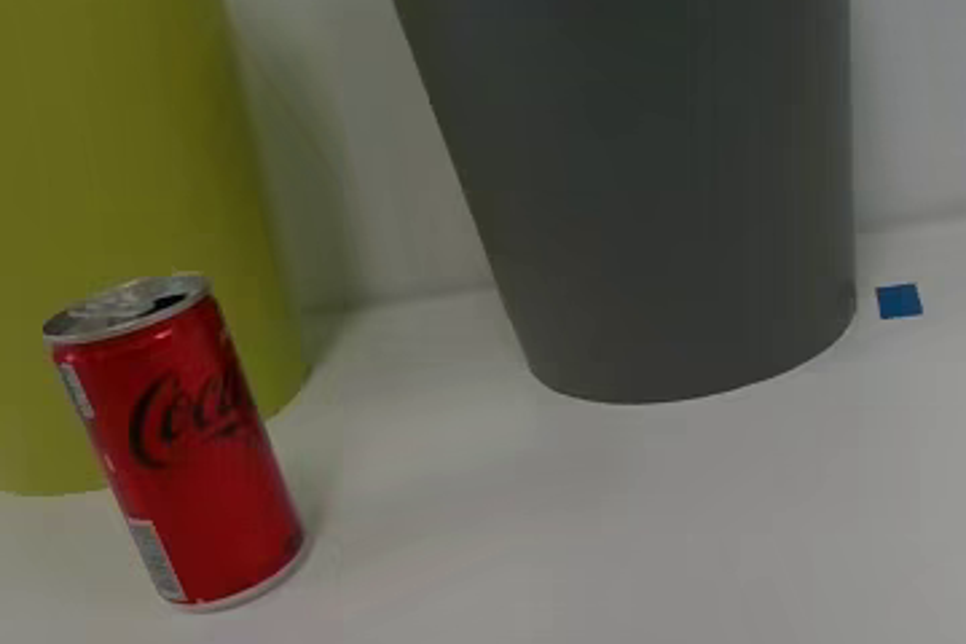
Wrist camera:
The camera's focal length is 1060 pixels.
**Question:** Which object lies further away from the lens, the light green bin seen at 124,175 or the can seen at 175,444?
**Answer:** The light green bin, by depth.

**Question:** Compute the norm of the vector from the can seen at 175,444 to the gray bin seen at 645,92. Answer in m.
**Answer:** About 0.196 meters apart.

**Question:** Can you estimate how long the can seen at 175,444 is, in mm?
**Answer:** It measures roughly 111 millimeters.

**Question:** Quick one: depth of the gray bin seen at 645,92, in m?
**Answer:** About 0.373 meters.

